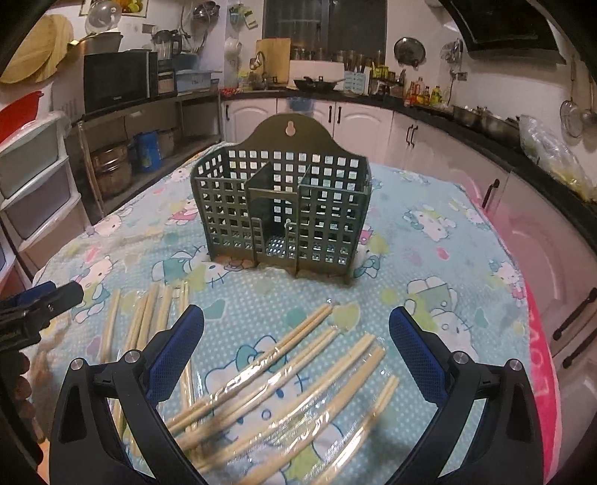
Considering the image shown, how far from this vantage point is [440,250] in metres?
0.299

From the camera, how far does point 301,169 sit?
10.67 inches

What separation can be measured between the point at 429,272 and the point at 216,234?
27.3 centimetres

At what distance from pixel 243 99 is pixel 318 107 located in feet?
1.772

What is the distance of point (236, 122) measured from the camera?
1.496 m

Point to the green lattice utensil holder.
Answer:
(280,209)

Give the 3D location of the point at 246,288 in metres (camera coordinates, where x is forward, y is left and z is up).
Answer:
(0.237, 0.054, -0.045)

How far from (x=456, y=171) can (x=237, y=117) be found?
4.847ft

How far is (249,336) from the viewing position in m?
0.194

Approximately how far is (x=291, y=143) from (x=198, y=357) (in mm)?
243

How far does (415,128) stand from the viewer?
96.9cm

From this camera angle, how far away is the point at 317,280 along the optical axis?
25.0 cm

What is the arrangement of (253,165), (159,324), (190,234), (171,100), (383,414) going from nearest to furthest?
(383,414) < (159,324) < (253,165) < (190,234) < (171,100)

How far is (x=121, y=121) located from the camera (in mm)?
911

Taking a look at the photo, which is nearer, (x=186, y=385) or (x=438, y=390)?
(x=438, y=390)

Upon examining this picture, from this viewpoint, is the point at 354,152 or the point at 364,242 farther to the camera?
the point at 354,152

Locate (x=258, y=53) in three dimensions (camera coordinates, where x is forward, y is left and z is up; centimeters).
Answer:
(132.7, 30.9, 153.0)

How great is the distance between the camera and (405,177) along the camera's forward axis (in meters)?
0.532
